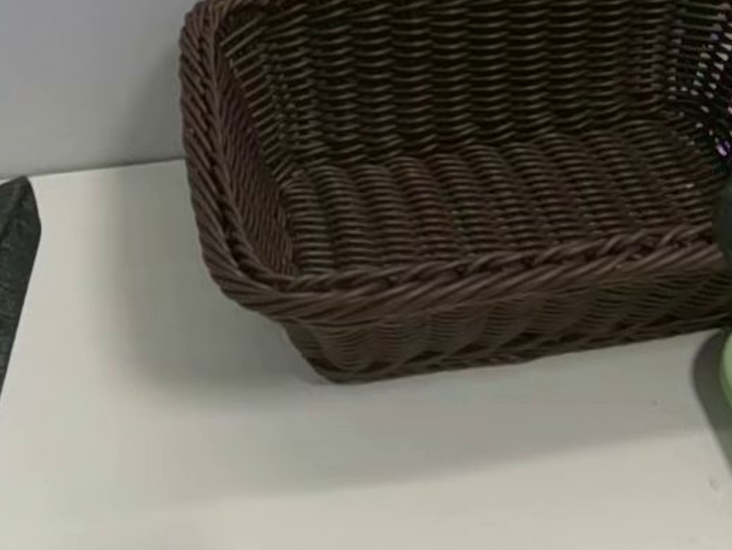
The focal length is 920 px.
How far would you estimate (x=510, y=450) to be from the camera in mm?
380

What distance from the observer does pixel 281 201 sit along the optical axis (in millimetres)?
455

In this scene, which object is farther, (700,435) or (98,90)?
(98,90)

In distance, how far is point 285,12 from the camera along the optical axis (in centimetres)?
42.4

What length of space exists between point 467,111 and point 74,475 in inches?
10.32

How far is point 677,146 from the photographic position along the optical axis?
48.4 cm

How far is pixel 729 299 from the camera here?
389 mm

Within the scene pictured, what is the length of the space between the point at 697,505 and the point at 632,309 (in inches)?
3.07

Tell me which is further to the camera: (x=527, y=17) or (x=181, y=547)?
(x=527, y=17)

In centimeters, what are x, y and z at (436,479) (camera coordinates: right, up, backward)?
(2.7, -8.1, -37.2)

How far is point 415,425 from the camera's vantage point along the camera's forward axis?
388mm

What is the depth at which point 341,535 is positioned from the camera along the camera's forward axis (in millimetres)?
357

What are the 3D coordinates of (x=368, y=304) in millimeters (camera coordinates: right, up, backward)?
(0, -9, -309)

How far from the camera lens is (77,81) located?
455 millimetres

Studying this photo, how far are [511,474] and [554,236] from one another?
125mm

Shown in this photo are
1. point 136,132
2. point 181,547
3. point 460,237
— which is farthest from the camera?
point 136,132

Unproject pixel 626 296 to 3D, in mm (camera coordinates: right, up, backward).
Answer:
(101, -8, -366)

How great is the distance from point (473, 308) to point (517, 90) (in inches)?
6.80

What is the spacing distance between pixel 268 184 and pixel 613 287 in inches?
6.77

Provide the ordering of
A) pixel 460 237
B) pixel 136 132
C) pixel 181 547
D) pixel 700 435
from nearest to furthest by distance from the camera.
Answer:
1. pixel 181 547
2. pixel 700 435
3. pixel 460 237
4. pixel 136 132

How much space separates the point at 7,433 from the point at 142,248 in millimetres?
115

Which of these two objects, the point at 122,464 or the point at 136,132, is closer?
the point at 122,464

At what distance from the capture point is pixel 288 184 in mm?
466
